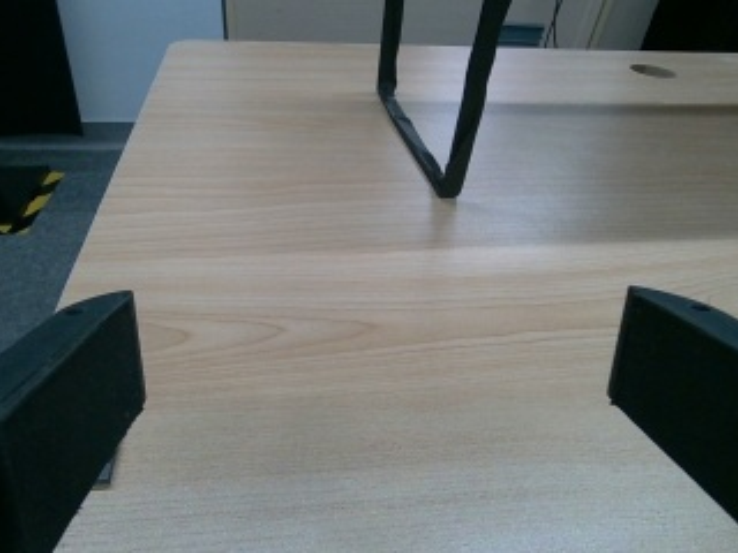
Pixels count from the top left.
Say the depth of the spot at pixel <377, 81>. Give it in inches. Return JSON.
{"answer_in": 19.2}
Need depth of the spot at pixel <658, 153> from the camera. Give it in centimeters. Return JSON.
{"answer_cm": 40.9}
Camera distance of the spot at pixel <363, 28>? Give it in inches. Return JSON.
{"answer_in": 61.0}
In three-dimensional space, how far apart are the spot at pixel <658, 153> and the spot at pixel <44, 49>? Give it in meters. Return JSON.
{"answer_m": 1.584}
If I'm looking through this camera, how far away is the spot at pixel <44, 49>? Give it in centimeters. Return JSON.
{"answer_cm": 134.6}
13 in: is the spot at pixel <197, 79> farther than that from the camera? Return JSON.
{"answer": true}
